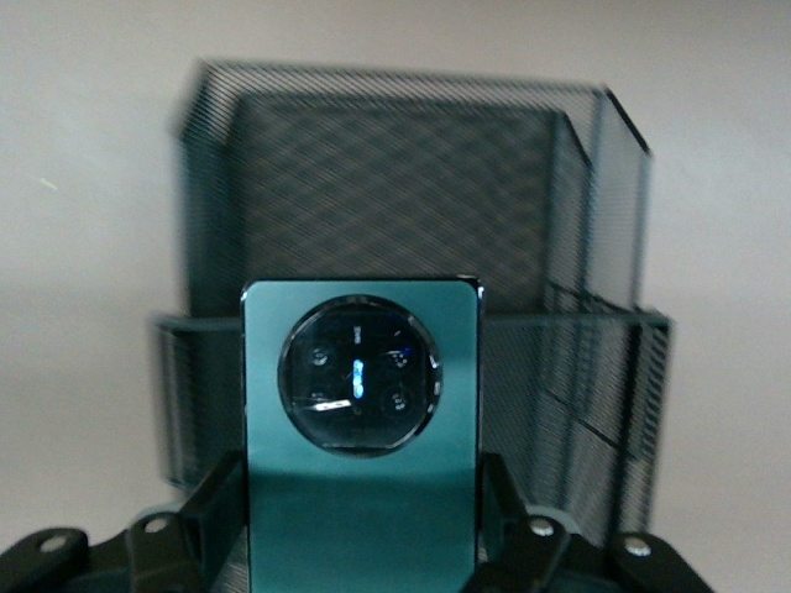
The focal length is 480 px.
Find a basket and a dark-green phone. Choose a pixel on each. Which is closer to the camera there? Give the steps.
Basket: at (408, 222), depth ≈ 36.8 cm
Dark-green phone: at (360, 433), depth ≈ 13.6 cm
Comparison: 13.6 < 36.8
Closer to the camera: dark-green phone
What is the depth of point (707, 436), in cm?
43.4
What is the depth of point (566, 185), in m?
0.362
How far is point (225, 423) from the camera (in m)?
0.267
